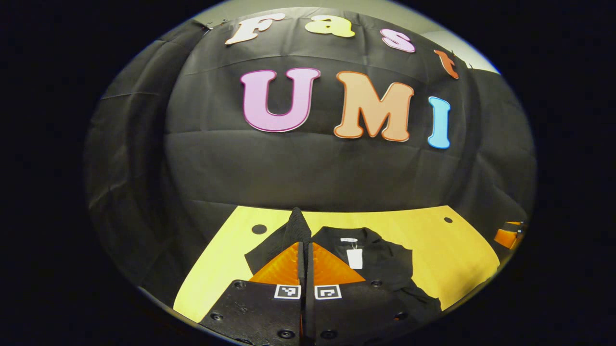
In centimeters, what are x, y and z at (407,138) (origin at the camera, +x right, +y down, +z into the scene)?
(40.8, -16.8, 50.9)

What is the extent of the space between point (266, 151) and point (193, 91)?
517mm

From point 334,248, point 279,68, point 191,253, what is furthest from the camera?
point 191,253

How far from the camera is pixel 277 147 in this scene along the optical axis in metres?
0.55

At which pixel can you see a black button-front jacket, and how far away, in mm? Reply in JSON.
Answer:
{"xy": [380, 264], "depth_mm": 300}

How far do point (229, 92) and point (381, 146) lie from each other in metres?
0.66

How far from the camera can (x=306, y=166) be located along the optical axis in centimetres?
57.3

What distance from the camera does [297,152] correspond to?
554 millimetres

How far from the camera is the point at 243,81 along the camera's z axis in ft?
1.50

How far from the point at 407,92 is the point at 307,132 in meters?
0.46

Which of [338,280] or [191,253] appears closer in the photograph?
[338,280]

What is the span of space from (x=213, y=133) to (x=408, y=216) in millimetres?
905

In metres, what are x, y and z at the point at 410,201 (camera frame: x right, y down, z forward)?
(0.492, 0.146, 0.603)

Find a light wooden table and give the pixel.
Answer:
(433,250)

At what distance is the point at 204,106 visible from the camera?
0.48m

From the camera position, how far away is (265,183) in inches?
23.24

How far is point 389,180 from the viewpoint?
579 millimetres

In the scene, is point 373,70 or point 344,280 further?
point 373,70

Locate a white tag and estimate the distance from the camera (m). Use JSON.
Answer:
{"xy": [354, 258], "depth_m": 0.340}

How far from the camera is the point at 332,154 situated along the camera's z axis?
21.97 inches
